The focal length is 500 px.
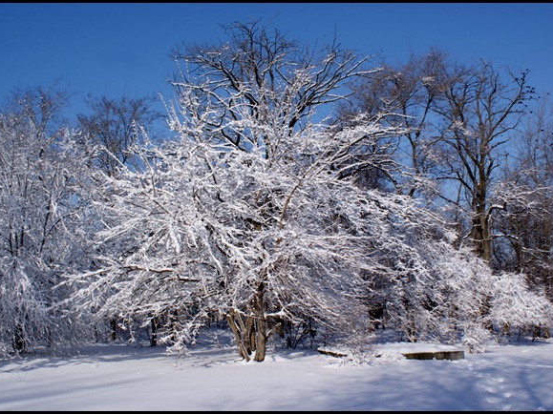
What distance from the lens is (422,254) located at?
15.0 m

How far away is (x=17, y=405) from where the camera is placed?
6190 millimetres

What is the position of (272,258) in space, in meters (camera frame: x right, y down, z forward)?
(-0.08, 1.02, 9.70)

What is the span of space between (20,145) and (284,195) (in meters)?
7.56

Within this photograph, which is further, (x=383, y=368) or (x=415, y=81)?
(x=415, y=81)

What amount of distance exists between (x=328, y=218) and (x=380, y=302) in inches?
166

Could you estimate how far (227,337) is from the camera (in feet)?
65.6

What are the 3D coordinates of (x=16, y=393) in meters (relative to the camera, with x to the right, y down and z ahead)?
(-3.93, 2.82, 7.49)

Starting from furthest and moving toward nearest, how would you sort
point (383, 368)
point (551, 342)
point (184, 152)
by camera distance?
point (551, 342), point (184, 152), point (383, 368)

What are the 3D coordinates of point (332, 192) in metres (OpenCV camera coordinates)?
(1.30, -0.34, 11.49)

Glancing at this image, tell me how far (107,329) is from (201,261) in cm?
600

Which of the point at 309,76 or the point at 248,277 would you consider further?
the point at 309,76

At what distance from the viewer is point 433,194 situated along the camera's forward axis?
1598 centimetres

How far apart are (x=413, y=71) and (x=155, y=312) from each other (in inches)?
523

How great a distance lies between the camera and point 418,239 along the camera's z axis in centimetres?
1517

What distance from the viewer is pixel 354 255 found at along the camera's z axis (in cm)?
1003

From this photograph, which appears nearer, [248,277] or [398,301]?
[248,277]

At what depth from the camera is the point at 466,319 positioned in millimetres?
15596

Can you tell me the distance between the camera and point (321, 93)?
1546cm

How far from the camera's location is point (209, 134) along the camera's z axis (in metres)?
12.7

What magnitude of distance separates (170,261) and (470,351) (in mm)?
9390

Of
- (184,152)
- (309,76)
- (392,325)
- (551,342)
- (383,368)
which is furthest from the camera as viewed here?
(551,342)

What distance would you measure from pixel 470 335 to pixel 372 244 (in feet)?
13.2
